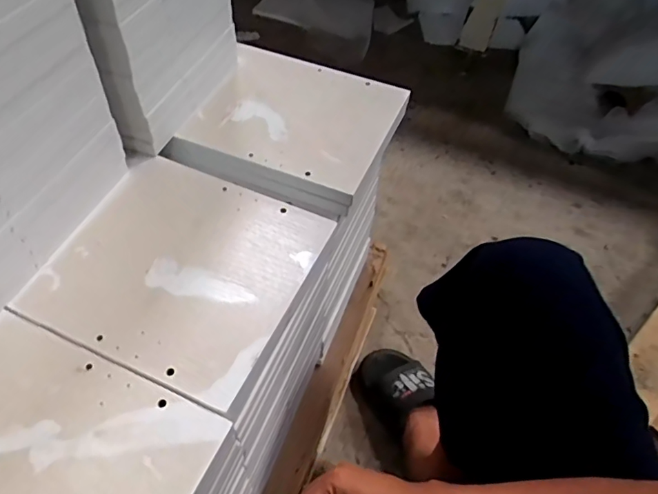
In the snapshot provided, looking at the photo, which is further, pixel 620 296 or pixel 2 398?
pixel 620 296

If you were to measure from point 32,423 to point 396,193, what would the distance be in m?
0.894

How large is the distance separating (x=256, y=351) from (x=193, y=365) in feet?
0.153

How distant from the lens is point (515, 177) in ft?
3.902

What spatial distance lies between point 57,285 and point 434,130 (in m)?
1.039

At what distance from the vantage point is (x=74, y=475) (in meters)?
0.315

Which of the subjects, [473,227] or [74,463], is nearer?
[74,463]

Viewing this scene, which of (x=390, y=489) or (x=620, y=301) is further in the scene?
(x=620, y=301)

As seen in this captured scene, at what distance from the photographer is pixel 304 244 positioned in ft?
1.438

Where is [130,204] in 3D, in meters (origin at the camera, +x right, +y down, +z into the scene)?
(-0.182, -0.039, 0.450)

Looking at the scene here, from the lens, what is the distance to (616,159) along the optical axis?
1.231m

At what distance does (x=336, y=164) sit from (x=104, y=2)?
24.4 centimetres

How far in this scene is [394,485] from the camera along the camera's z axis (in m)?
0.440

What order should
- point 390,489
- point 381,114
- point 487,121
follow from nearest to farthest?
1. point 390,489
2. point 381,114
3. point 487,121

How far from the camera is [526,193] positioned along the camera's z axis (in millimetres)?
1162

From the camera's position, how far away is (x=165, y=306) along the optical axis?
0.393 m

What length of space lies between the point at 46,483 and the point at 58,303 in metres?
0.134

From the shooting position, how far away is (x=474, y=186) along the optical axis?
1.152m

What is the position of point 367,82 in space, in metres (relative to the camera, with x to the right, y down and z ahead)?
(0.046, -0.197, 0.590)

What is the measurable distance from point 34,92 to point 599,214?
118.6cm

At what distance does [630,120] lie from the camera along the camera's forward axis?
126.2 cm

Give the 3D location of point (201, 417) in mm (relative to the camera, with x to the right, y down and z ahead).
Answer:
(-88, 118, 341)

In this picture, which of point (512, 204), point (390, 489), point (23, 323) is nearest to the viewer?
point (23, 323)
